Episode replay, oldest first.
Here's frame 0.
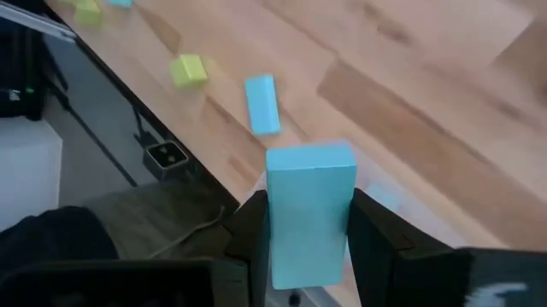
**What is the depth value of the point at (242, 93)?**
approx. 326 millimetres

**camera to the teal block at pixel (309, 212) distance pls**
approx. 92 millimetres

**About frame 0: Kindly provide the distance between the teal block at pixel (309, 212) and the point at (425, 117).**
approx. 187 millimetres

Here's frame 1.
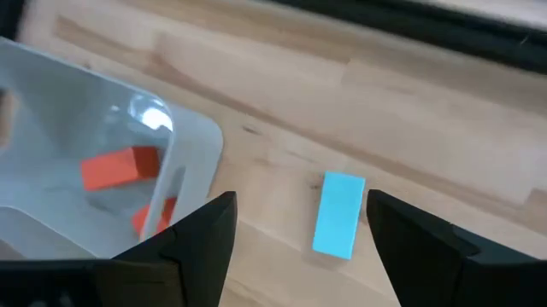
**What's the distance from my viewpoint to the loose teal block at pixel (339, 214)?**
approx. 206 millimetres

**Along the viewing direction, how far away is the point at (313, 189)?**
approx. 227 millimetres

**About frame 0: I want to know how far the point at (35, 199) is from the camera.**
approx. 2614 millimetres

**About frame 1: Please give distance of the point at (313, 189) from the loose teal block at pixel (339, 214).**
approx. 31 millimetres

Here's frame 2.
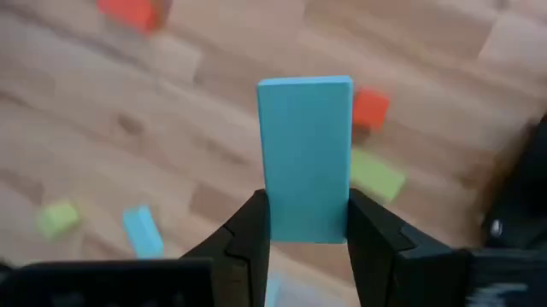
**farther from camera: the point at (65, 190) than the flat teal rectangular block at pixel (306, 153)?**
yes

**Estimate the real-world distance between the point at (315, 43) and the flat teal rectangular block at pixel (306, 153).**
approx. 220 millimetres

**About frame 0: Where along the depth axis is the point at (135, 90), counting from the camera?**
approx. 436 millimetres

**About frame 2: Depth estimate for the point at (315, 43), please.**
approx. 278 millimetres

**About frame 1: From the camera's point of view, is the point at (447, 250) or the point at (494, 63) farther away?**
the point at (494, 63)

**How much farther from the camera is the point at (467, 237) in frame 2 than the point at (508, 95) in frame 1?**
94 millimetres

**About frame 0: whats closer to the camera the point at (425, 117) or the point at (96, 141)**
the point at (425, 117)

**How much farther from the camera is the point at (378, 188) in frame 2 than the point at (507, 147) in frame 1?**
87 millimetres

